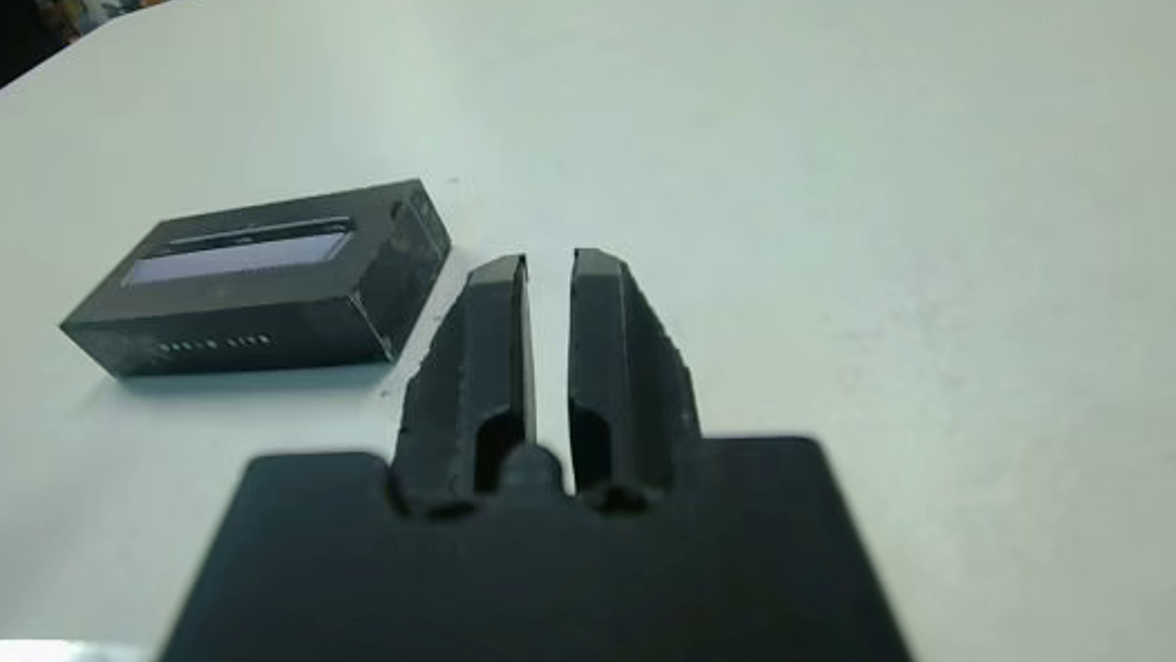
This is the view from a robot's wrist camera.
Roughly how long would you say the closed box is in cm? Number only.
Answer:
12.2
